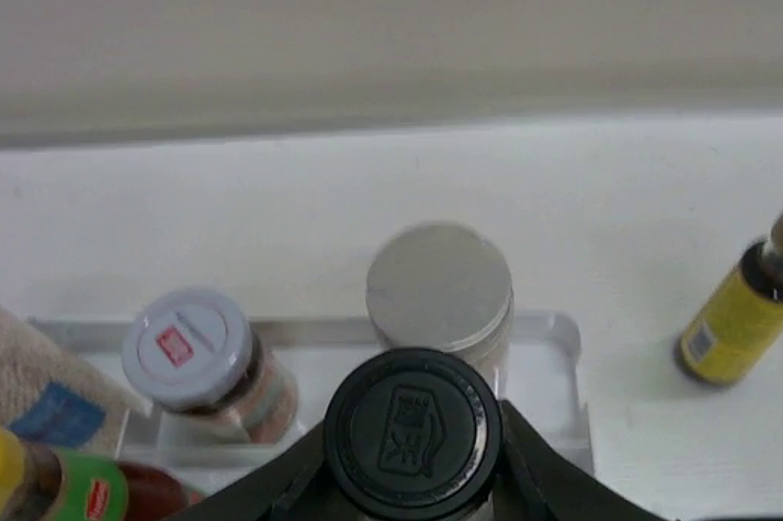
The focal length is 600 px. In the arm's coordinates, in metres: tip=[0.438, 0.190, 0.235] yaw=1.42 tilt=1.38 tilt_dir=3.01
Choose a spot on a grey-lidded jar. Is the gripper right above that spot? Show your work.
Grey-lidded jar: at (192, 355)
Where the gripper would land: (425, 416)
Gap right in the image ≈ -0.125 m
Gap up in the image ≈ 0.077 m
Image right, in the arm's axes = (cos(yaw), sin(yaw)) = (cos(1.42), sin(1.42)) = (0.150, 0.989)
Image up, in the arm's axes = (-sin(yaw), cos(yaw)) = (-0.989, 0.150)
Move = gap right · image right + gap up · image up = -0.125 · (0.150, 0.989) + 0.077 · (-0.989, 0.150) = (-0.095, -0.112) m
Goal = tip + move = (0.438, 0.190) + (-0.095, -0.112) = (0.343, 0.078) m
Distance to move = √((-0.095)² + (-0.112)²) = 0.147 m
Lined up (within 0.02 m)? 0.147 ≥ 0.02, so no
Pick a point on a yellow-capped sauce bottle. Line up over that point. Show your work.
Yellow-capped sauce bottle: at (777, 277)
Where the gripper would land: (425, 416)
Gap right in the image ≈ 0.148 m
Gap up in the image ≈ 0.098 m
Image right, in the arm's axes = (cos(yaw), sin(yaw)) = (cos(1.42), sin(1.42)) = (0.150, 0.989)
Image up, in the arm's axes = (-sin(yaw), cos(yaw)) = (-0.989, 0.150)
Move = gap right · image right + gap up · image up = 0.148 · (0.150, 0.989) + 0.098 · (-0.989, 0.150) = (-0.075, 0.161) m
Goal = tip + move = (0.438, 0.190) + (-0.075, 0.161) = (0.363, 0.351) m
Distance to move = √((-0.075)² + 0.161²) = 0.178 m
Lined up to begin with (within 0.02 m)? 0.178 ≥ 0.02, so no
